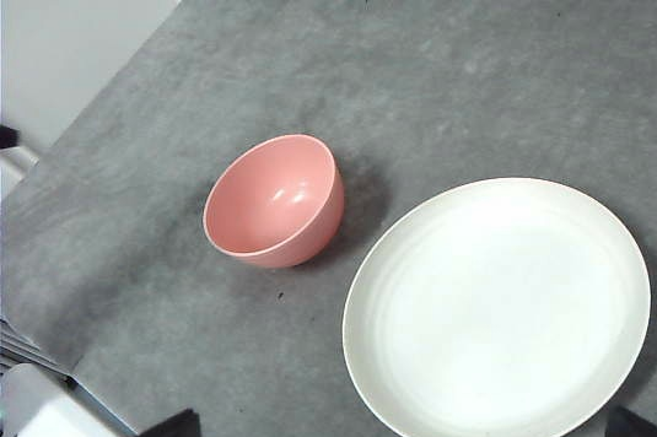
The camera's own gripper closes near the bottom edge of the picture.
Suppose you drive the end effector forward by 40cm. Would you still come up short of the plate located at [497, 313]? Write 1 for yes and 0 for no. 0
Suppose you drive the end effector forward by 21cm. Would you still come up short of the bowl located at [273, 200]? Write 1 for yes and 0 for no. 1
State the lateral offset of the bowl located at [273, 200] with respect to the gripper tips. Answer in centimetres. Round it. left: 12cm
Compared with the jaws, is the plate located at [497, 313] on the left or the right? right
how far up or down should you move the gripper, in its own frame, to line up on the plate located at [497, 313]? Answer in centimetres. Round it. down: 8cm
